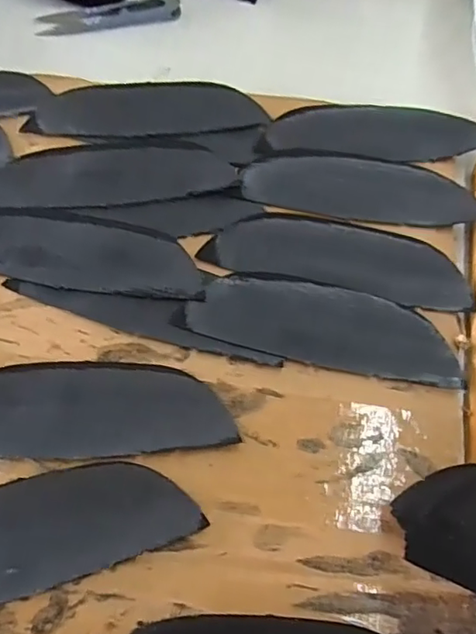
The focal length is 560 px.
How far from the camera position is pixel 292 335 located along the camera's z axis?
0.285m

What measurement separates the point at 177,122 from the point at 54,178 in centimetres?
8.3

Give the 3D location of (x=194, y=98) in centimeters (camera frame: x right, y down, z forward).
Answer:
(-2.8, -14.1, 37.0)

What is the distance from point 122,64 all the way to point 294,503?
31.1 centimetres

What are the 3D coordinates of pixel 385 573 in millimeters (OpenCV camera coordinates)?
(64, 111, 237)

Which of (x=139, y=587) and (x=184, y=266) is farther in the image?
(x=184, y=266)

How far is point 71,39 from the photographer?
0.411 metres

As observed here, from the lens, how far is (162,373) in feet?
0.917

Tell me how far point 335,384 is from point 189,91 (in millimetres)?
220

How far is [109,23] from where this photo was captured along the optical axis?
16.47 inches

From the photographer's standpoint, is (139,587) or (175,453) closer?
(139,587)

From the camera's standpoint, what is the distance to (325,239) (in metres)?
0.320

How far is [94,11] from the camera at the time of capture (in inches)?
16.69

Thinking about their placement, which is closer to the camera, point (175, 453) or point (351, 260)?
point (175, 453)

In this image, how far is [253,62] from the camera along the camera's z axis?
406 millimetres

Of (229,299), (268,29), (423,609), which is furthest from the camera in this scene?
(268,29)

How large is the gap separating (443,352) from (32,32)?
0.358m

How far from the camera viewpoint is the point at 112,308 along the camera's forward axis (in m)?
0.296

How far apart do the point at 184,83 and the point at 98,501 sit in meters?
0.273

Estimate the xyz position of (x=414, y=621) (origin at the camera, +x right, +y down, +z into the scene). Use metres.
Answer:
(0.074, 0.128, 0.229)

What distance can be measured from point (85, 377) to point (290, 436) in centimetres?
10.4

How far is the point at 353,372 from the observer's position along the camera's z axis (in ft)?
0.915

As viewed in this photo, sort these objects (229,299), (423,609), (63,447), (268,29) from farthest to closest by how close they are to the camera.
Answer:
1. (268,29)
2. (229,299)
3. (63,447)
4. (423,609)
